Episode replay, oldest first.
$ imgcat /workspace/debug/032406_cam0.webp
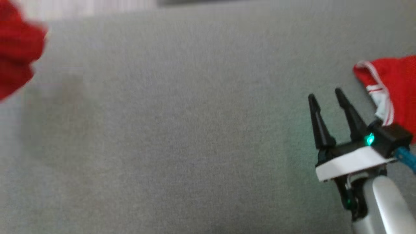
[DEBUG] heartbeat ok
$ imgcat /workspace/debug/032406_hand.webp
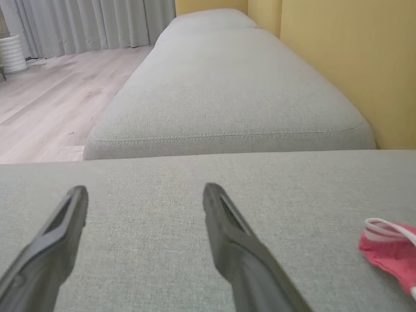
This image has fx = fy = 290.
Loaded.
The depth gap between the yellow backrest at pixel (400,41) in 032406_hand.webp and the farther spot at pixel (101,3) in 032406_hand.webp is 2.73m.
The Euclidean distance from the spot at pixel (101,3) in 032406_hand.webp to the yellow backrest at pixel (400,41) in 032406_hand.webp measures 3.53m.
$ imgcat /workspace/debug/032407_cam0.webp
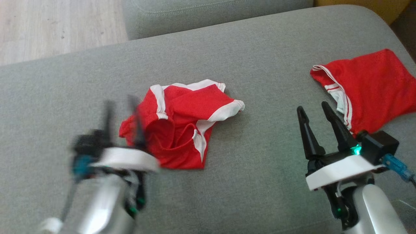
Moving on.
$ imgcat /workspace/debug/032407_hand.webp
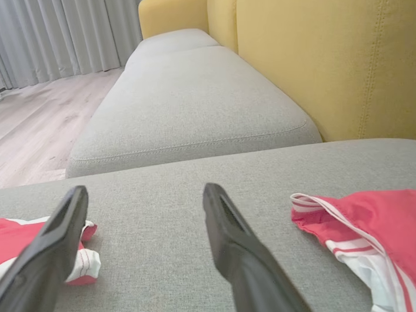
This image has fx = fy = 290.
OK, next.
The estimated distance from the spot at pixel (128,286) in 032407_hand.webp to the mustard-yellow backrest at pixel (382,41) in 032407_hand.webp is 0.53m.
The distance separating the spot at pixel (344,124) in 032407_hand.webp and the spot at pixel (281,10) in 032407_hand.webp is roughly 0.42m.
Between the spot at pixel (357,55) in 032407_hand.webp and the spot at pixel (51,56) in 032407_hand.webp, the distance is 3.78m.
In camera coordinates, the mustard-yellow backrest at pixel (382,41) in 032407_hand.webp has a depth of 0.52m.
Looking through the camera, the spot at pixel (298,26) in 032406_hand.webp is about 1.14m away.
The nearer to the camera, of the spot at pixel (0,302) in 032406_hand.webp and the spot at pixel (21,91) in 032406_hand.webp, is the spot at pixel (0,302) in 032406_hand.webp.
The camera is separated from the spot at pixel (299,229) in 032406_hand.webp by 0.27m.
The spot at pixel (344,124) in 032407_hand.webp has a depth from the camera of 0.62m.
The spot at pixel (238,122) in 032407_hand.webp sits 0.64m from the camera.
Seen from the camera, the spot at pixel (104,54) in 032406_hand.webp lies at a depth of 3.25m.
